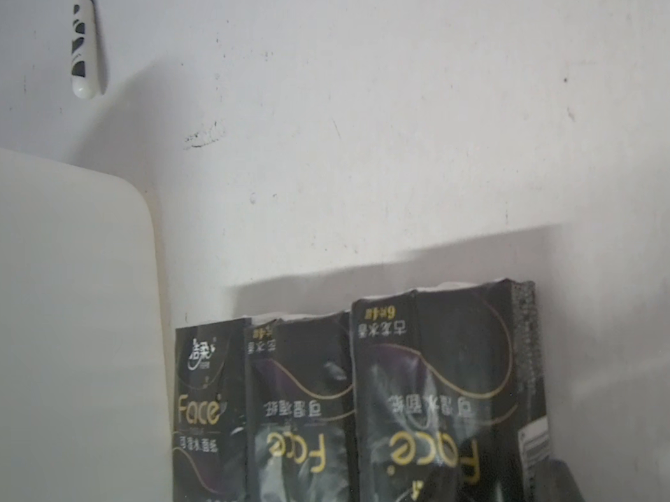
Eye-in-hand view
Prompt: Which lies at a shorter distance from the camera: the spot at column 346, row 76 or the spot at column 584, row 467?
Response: the spot at column 584, row 467

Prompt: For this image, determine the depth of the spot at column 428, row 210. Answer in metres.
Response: approx. 0.122 m

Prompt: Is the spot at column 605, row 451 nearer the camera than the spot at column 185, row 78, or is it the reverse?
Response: the spot at column 605, row 451

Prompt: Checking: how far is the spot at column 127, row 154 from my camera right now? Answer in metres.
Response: approx. 0.272 m

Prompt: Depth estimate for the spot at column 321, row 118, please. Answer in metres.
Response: approx. 0.158 m

